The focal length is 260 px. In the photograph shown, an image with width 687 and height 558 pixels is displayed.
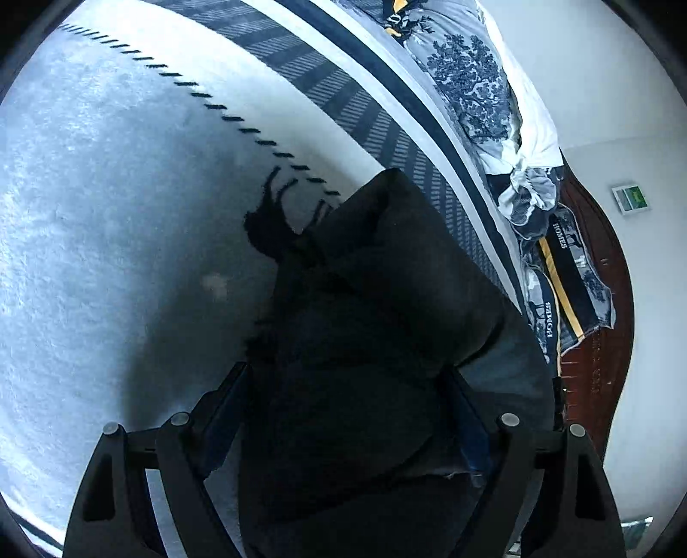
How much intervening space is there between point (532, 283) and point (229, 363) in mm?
1088

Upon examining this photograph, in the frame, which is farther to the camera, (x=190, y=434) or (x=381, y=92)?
(x=381, y=92)

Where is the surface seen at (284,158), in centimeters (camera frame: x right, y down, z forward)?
(-3.5, -8.3, 14.0)

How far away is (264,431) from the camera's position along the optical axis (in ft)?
0.295

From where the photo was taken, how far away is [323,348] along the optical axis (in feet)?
0.319

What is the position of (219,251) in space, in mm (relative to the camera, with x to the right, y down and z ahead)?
(-55, -20, 107)

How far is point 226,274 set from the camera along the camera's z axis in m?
0.109

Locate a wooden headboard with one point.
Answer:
(620, 340)

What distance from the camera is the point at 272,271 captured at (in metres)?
0.126

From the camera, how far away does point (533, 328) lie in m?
0.821

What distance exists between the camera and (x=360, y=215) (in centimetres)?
11.5

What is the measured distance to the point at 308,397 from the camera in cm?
8.7

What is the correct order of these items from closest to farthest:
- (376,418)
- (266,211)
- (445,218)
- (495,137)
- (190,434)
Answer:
(190,434), (376,418), (266,211), (445,218), (495,137)

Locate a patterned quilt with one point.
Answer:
(464, 77)

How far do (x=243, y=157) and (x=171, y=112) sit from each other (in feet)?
0.169

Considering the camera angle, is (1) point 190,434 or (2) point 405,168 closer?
(1) point 190,434

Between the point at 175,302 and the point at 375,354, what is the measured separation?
0.082m

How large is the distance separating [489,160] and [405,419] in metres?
0.751

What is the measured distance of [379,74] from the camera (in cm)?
26.3
